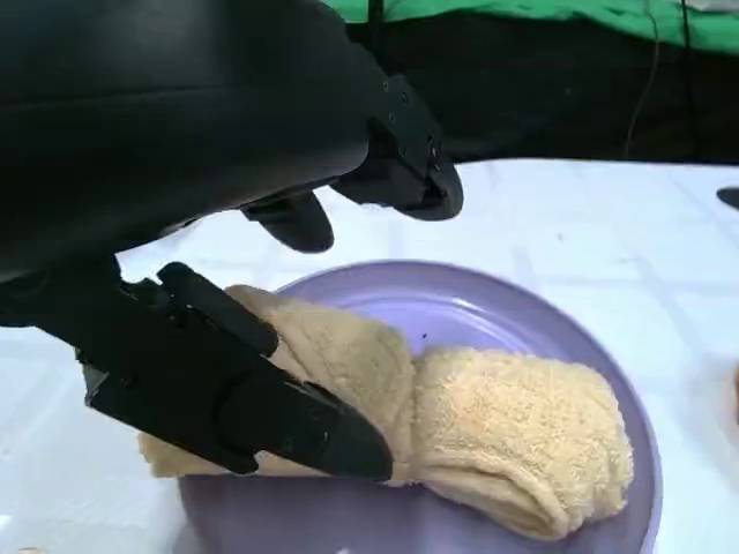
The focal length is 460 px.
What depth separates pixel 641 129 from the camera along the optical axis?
707 millimetres

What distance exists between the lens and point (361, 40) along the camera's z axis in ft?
2.34

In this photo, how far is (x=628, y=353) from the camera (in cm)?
24.8

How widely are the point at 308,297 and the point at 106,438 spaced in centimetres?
11.8

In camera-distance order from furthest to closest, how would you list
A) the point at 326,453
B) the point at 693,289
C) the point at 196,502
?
the point at 693,289 → the point at 196,502 → the point at 326,453

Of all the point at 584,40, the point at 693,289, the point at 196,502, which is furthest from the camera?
the point at 584,40

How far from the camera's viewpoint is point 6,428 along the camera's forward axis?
0.21 meters

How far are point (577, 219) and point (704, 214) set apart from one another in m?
0.11

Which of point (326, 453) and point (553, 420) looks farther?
point (553, 420)

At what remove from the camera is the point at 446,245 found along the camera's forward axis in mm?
337

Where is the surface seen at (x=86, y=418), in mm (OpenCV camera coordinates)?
(-139, 67, 216)

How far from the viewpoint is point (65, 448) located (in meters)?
0.20

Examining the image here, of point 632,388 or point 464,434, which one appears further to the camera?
point 632,388

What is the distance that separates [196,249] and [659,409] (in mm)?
304

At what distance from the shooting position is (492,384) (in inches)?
6.23

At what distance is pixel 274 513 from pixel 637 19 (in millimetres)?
768

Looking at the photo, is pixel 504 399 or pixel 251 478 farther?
pixel 251 478

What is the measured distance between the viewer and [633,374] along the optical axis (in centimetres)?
23.6

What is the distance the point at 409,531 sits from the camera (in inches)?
6.75

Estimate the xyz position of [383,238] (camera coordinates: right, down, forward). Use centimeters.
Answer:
(0.6, -3.1, 34.5)

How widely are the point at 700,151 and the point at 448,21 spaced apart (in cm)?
44.4

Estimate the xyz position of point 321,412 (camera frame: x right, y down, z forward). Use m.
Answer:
(-0.013, 0.032, 0.109)

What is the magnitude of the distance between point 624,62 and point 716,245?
1.485ft
